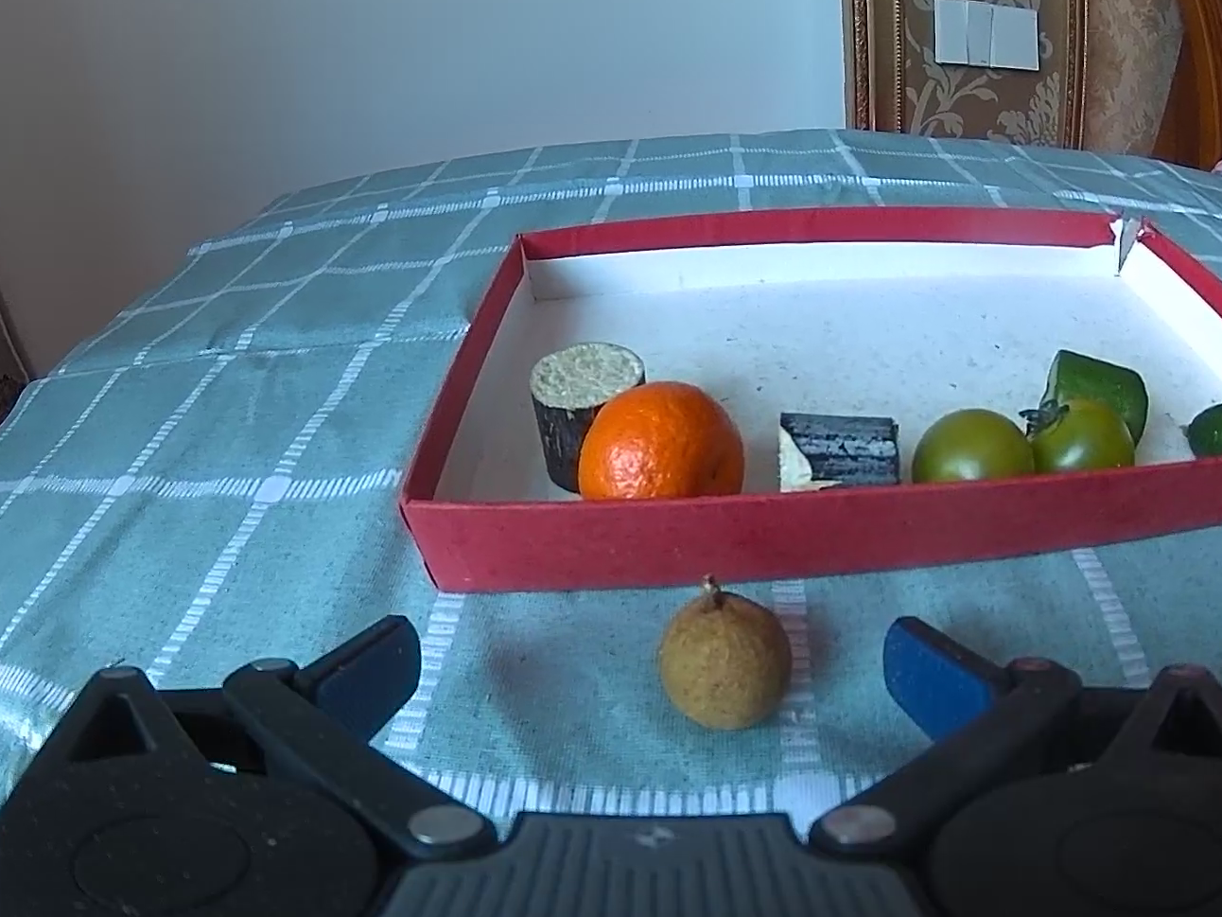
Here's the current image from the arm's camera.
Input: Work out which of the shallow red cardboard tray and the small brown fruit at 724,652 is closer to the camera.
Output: Closer: the small brown fruit
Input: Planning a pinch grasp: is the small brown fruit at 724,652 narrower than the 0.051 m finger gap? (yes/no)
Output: yes
